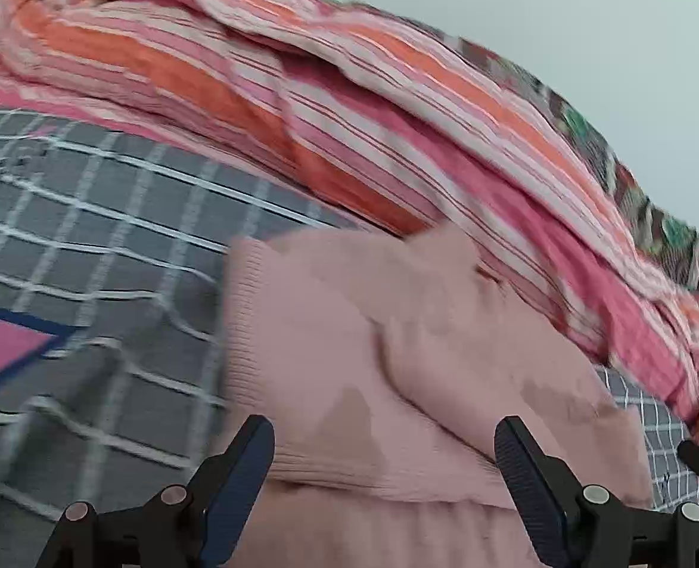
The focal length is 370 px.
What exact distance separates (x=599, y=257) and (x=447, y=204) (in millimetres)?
190

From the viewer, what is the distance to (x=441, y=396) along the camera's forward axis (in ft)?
0.655

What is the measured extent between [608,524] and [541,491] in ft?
0.065

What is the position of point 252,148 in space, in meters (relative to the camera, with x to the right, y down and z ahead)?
(-0.089, -0.123, 0.309)

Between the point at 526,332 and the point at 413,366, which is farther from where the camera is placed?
the point at 526,332

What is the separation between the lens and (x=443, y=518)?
0.146m

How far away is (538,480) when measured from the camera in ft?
0.228

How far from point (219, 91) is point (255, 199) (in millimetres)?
131

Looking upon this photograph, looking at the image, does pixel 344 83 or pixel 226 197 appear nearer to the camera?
pixel 226 197

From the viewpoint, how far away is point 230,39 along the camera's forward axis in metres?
0.272

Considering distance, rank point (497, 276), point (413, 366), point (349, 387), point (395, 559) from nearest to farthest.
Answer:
point (395, 559) < point (349, 387) < point (413, 366) < point (497, 276)

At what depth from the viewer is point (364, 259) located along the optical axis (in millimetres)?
253

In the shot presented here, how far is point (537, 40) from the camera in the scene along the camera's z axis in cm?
42.6

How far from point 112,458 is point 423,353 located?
0.181 metres

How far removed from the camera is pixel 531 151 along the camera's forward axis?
31.5 centimetres

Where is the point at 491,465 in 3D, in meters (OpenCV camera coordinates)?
(0.082, 0.104, 0.182)

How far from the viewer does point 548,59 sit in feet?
1.415

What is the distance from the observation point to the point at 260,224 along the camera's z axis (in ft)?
0.810

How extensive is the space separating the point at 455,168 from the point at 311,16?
0.720ft

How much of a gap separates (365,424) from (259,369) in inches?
2.22

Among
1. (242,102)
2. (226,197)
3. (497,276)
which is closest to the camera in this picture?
(226,197)

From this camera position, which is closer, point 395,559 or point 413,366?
point 395,559

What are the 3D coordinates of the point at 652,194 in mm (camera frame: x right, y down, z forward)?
(535, -184, 479)
